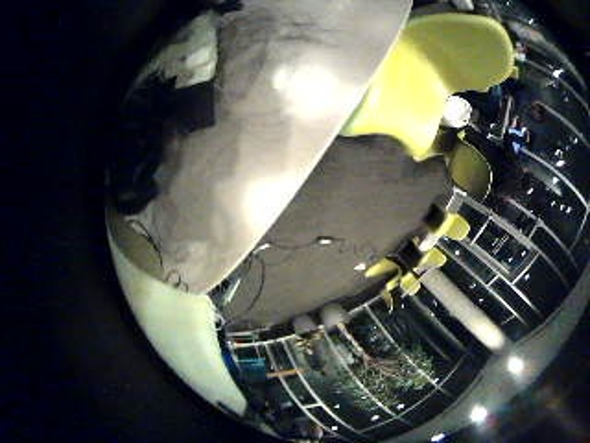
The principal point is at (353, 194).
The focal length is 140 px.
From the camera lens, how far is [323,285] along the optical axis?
1760 millimetres

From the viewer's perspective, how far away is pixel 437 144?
4.160 feet

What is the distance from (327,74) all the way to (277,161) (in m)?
0.072

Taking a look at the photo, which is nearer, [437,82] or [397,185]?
[437,82]

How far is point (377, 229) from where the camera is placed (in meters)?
1.697

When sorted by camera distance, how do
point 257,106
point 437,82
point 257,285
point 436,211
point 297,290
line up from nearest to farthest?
point 257,106 < point 437,82 < point 257,285 < point 297,290 < point 436,211

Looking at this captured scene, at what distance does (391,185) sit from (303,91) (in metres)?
1.392

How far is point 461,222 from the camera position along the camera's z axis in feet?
6.786

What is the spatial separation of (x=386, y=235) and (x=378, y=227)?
30.1 centimetres

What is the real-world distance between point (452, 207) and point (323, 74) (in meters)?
3.637

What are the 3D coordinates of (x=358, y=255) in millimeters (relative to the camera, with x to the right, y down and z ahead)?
(63, 823, 1791)

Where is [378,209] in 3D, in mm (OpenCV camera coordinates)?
(272, 157, 1489)

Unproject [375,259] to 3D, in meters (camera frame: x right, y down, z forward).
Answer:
(0.352, 1.065, 2.159)

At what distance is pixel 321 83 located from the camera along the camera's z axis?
0.080 meters

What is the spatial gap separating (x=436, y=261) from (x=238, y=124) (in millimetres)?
3247

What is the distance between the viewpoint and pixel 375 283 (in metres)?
2.929

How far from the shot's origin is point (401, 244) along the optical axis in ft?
8.082

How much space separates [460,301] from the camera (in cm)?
205.8

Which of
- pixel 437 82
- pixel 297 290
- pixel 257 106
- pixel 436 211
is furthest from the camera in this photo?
pixel 436 211

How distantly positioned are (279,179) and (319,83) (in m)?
0.077

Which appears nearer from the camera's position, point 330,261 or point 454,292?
point 330,261

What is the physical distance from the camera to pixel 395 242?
2.254 m

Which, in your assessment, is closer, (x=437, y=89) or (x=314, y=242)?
(x=437, y=89)
